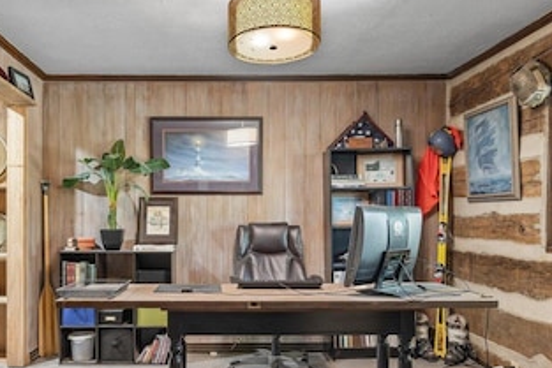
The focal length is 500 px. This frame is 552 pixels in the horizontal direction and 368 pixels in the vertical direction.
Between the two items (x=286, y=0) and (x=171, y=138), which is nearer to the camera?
(x=286, y=0)

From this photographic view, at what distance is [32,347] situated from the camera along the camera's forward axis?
3769mm

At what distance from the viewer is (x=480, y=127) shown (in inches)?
164

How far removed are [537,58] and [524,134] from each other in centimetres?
49

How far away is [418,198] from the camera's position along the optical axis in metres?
4.58

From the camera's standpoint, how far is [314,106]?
4.61m

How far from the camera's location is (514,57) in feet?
12.7

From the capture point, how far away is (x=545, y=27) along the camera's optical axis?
3542 mm

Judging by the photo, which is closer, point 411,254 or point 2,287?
point 411,254

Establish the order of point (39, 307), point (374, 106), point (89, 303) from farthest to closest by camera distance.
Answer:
point (374, 106), point (39, 307), point (89, 303)

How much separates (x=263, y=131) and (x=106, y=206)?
1.54 metres

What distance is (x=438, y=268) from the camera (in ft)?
14.4

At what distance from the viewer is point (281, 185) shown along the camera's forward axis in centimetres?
452

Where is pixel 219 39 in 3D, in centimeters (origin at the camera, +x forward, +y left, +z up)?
(361, 42, 100)

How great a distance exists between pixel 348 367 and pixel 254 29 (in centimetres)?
274

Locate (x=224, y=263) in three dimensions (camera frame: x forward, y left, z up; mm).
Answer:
(4432, 475, -721)

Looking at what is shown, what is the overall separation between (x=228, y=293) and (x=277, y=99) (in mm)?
2484

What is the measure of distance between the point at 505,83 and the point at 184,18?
2.33 meters

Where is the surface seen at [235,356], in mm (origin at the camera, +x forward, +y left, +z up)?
(4089, 353, -1459)

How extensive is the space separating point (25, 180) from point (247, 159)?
1.86 metres

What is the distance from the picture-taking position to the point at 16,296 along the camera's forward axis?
3.64 meters

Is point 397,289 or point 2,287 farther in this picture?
point 2,287

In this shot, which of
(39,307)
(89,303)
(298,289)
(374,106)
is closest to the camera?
(89,303)
